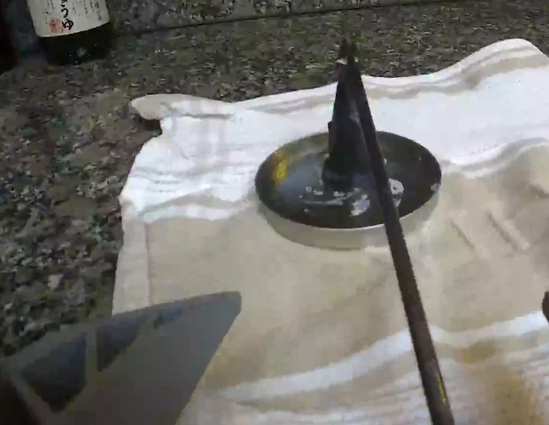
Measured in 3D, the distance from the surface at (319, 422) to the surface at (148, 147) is 15.1 centimeters.
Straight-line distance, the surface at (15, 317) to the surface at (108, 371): 12.0 centimeters.
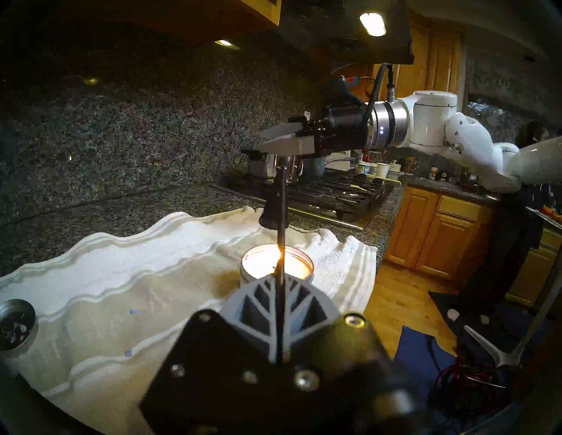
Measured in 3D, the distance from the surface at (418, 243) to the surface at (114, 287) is 213.8 centimeters.
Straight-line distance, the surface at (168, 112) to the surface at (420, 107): 61.6 centimeters.
